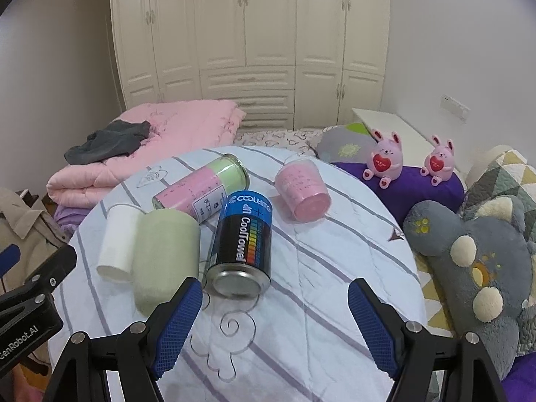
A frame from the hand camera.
How broad is the pink cup at pixel <299, 184>? Give it in inches. 2.3
The length of the pink cup at pixel <299, 184> is what? Give it in inches. 3.5
please estimate depth for the white cup at pixel <116, 256>
Give it in inches. 8.5
